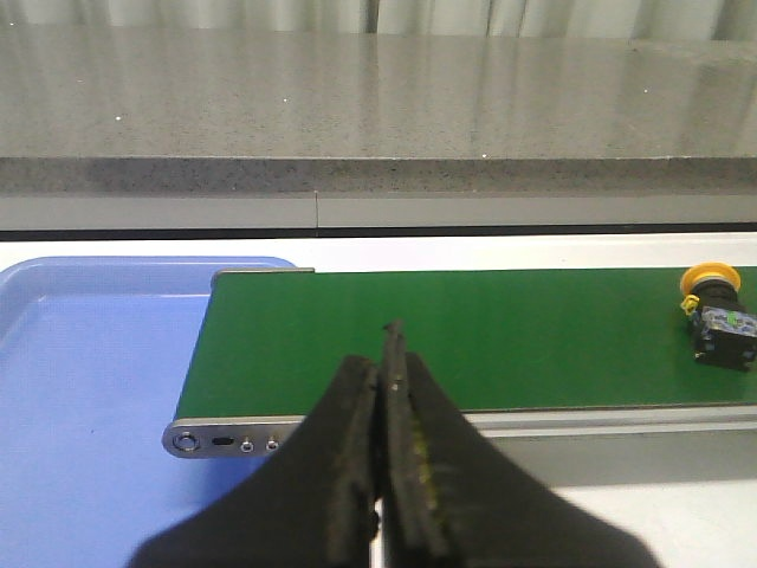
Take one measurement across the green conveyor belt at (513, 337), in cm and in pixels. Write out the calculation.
Actual span ~ 33.3 cm
Endpoints: (196, 345), (687, 333)
Span in pixels = sqrt((687 - 196)**2 + (345 - 333)**2) = 491 px
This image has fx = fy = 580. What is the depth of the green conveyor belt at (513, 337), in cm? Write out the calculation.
Distance = focal length * actual span / span in pixels = 580 * 33.3 / 491 = 39.3 cm
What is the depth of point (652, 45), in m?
1.10
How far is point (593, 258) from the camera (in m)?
0.61
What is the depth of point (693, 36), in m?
1.18
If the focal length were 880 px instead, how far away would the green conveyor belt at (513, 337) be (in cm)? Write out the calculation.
Distance = focal length * actual span / span in pixels = 880 * 33.3 / 491 = 59.7 cm
